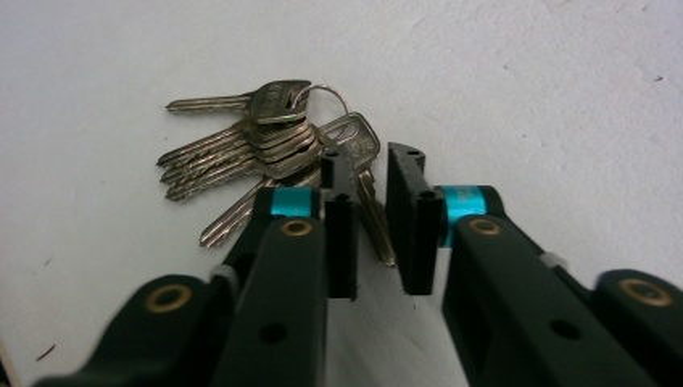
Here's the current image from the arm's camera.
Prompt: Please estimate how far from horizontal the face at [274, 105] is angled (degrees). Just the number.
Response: 9

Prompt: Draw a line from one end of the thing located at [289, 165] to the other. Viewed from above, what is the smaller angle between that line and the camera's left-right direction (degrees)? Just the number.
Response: 12

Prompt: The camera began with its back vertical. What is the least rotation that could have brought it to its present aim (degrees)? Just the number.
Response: 71

